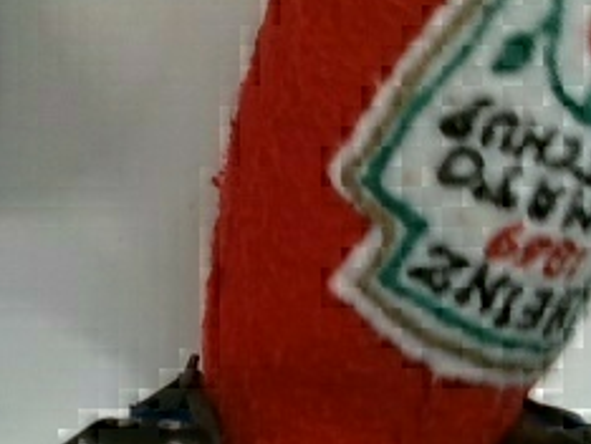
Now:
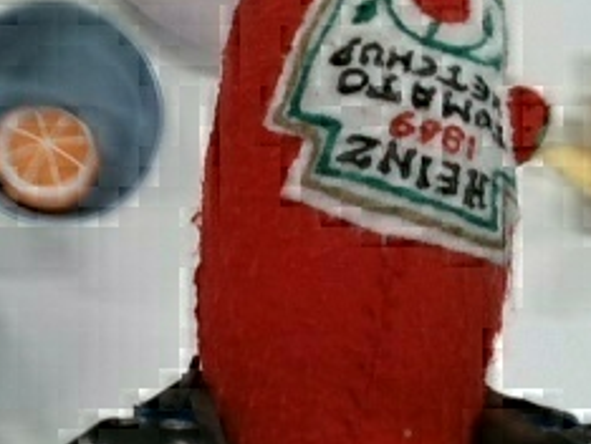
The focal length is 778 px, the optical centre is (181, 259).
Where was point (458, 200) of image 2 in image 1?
moved
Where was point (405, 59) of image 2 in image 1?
moved
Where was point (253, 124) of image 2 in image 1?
moved
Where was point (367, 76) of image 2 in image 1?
moved
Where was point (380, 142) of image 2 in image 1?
moved
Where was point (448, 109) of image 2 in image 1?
moved
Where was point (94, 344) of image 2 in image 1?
out of view
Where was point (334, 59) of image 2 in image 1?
moved
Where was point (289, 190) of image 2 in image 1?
moved
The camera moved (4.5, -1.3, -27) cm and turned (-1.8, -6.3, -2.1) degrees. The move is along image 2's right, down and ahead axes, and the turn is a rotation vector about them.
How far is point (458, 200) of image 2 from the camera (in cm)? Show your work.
In image 1: it moved, so can't triangulate
Estimated depth ≈ 14.8 cm
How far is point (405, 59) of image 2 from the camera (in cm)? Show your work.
In image 1: it moved, so can't triangulate
Estimated depth ≈ 15.2 cm
